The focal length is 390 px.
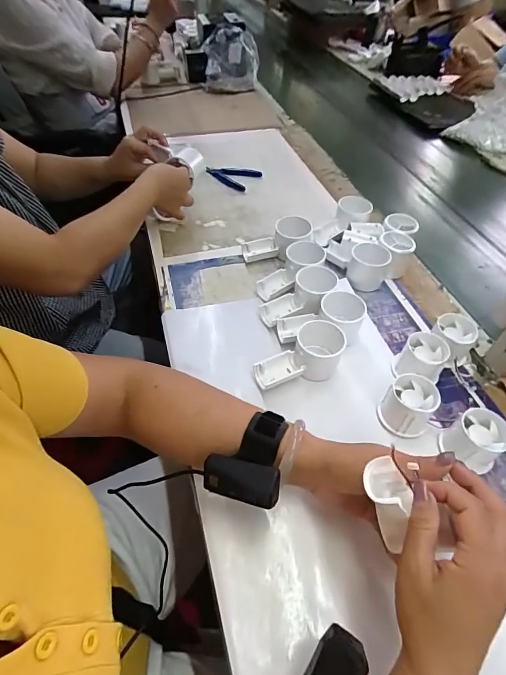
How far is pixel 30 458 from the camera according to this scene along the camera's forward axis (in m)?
0.278

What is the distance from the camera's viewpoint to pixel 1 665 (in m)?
0.198

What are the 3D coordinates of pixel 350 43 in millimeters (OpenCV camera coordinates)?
(389, -1173, 1547)

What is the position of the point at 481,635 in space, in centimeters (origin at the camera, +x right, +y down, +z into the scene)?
(14.3, 18.6, 24.2)

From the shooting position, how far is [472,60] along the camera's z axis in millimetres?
1236

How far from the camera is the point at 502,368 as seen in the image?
505 millimetres

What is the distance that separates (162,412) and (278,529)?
161 millimetres

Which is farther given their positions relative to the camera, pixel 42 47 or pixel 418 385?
pixel 42 47

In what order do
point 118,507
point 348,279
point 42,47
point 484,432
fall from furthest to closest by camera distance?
point 42,47 > point 348,279 > point 118,507 > point 484,432

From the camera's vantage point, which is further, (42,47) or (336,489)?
(42,47)

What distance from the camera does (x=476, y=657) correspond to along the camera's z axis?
24.2 cm

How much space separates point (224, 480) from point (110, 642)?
0.136 meters

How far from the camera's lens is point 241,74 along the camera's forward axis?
112.0 centimetres

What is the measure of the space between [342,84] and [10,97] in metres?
1.059

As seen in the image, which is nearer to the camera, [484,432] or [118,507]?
[484,432]

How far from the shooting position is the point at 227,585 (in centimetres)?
34.8

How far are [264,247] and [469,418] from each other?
1.277 ft

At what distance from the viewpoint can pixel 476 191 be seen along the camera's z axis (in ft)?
3.354

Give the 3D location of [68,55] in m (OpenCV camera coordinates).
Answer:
(-0.456, -0.694, 0.956)

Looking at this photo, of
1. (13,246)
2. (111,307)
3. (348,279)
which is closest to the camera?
(13,246)

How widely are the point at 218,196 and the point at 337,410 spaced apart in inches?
19.98

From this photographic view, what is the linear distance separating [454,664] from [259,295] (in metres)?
0.446

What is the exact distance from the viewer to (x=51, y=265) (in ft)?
1.583
